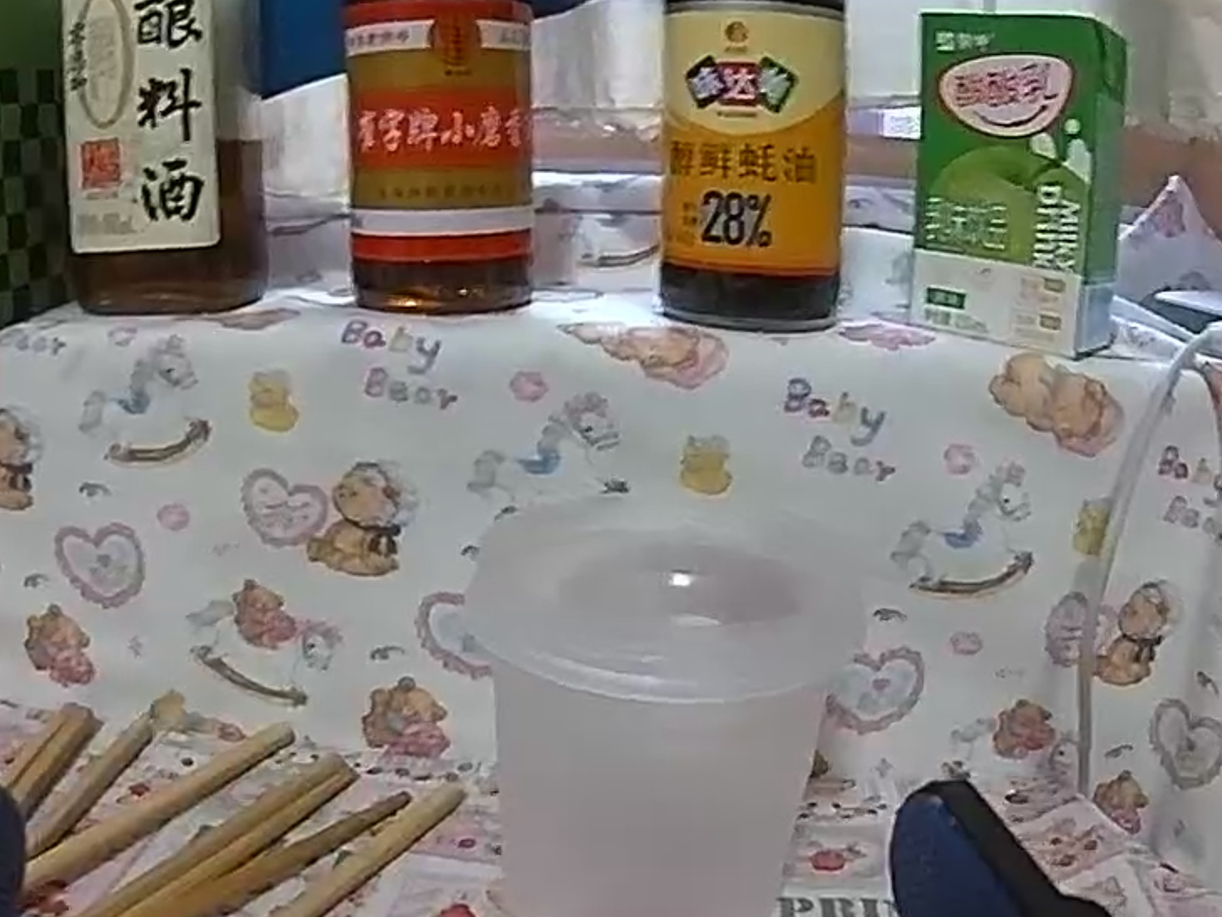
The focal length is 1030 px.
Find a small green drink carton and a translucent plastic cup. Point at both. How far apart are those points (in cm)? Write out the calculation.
Small green drink carton: at (1014, 178), depth: about 27.5 cm
Translucent plastic cup: at (654, 748), depth: about 20.8 cm
Offset in the image plane: about 20.0 cm
Depth offset = 27.5 - 20.8 = 6.7 cm
Straight-line distance = sqrt(offset in the image plane^2 + depth offset^2) = sqrt(20.0^2 + 6.7^2) = 21.1 cm
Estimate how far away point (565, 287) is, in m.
0.369
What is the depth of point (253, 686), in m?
0.344
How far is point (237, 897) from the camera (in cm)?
26.5
